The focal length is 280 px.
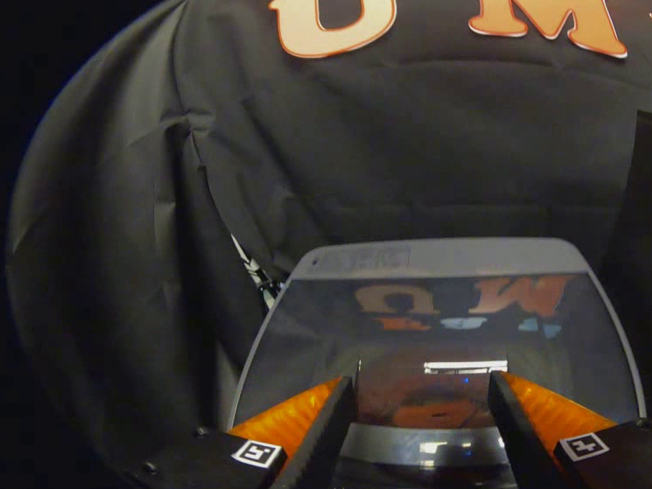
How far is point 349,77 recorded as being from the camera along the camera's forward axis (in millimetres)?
527

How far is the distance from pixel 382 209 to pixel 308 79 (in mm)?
429

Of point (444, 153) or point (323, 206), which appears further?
point (323, 206)

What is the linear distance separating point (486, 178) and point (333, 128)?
380 mm

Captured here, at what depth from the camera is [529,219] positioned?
544mm

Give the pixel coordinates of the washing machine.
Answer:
(342, 326)

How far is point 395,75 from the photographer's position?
48.7 cm

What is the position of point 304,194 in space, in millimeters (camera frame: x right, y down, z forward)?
(-65, -154, 763)

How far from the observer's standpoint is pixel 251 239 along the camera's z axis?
84.1cm

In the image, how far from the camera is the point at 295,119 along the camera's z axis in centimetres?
63.9

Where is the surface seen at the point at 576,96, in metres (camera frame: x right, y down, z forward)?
(0.478, -0.392, 0.333)

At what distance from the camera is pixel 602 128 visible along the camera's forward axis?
337 millimetres

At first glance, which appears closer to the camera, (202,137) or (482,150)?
(482,150)

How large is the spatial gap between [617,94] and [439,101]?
0.438m

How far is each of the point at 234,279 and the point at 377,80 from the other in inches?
26.49

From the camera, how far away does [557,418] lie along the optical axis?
0.060m

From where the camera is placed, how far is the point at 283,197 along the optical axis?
785 millimetres
